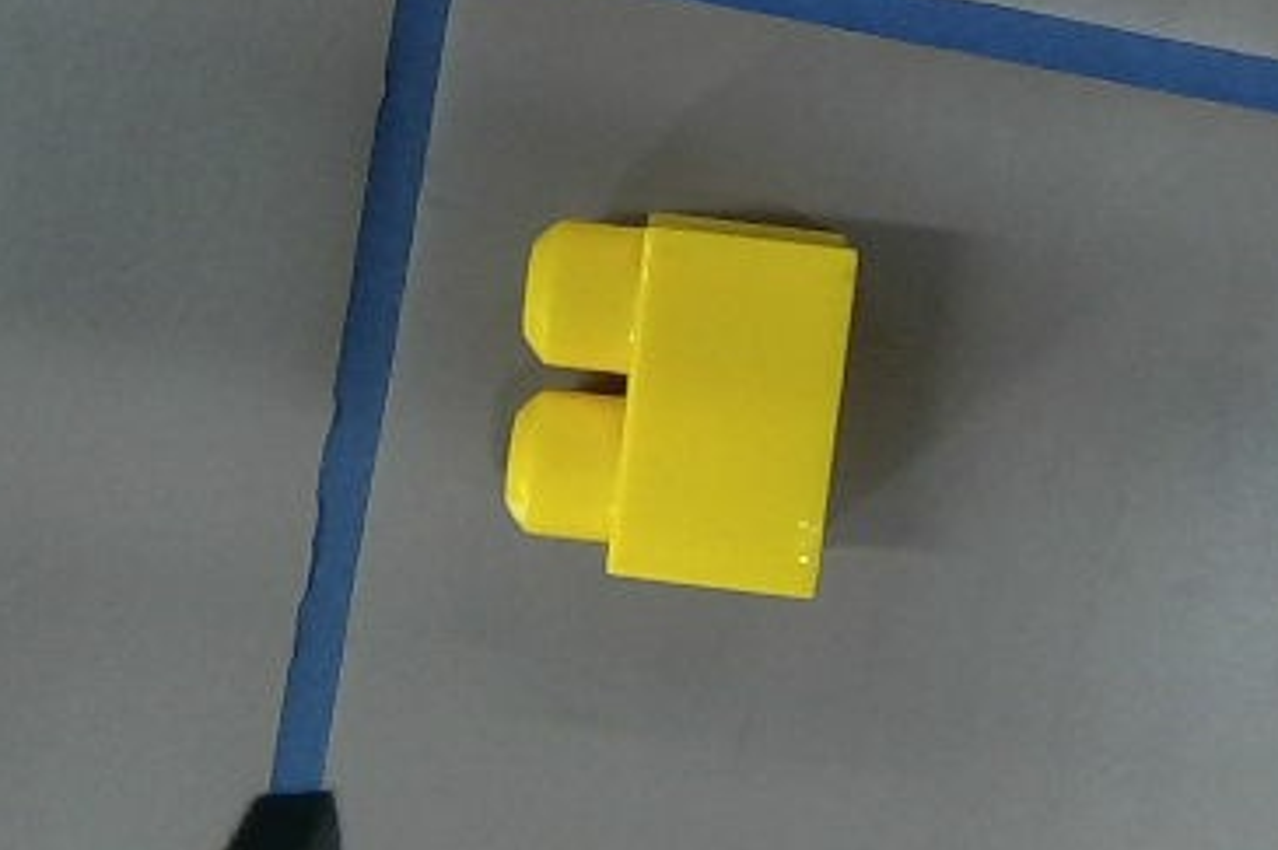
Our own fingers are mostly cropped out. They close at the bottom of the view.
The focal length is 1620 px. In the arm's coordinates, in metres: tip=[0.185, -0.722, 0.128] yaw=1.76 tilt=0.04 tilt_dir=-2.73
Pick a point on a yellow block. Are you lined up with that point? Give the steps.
Yellow block: pixel (698, 466)
Spot straight below the gripper: (803, 519)
Offset right in the image ~ -0.017 m
Offset up in the image ~ 0.010 m
Image right, in the arm's axes = (cos(yaw), sin(yaw)) = (cos(1.76), sin(1.76)) = (-0.188, 0.982)
Image up, in the arm's axes = (-sin(yaw), cos(yaw)) = (-0.982, -0.188)
Move = offset right * image right + offset up * image up = -0.017 * (-0.188, 0.982) + 0.010 * (-0.982, -0.188) = (-0.007, -0.019) m
Target = tip + move = (0.185, -0.722) + (-0.007, -0.019) = (0.178, -0.741) m
Distance to move = sqrt((-0.007)**2 + (-0.019)**2) = 0.02025 m
Lined up (within 0.02 m)? 0.02025 >= 0.02, so no
